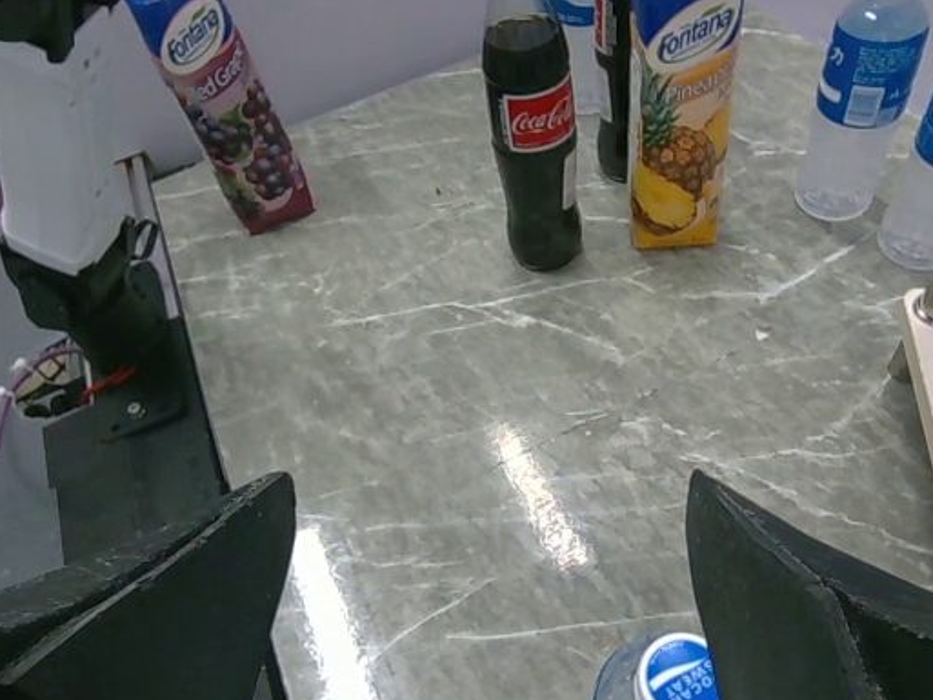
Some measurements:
To grab the Coca-Cola bottle near x=524, y=50, do I steer left or right?
1. right
2. left
Answer:
1. right
To grab the juice carton near x=686, y=10, do I steer left or right?
1. left
2. right
Answer:
2. right
How far is the Coca-Cola bottle near x=524, y=50 in front of your fingers, counting only the gripper's forward direction?
1. 154.3 cm
2. 39.4 cm
3. 62.1 cm
4. 97.9 cm
Answer:
2. 39.4 cm
If the gripper moves 20 cm in the direction it points, is it still short of the juice carton near x=686, y=10, or not?
1. No
2. Yes
Answer:
2. Yes
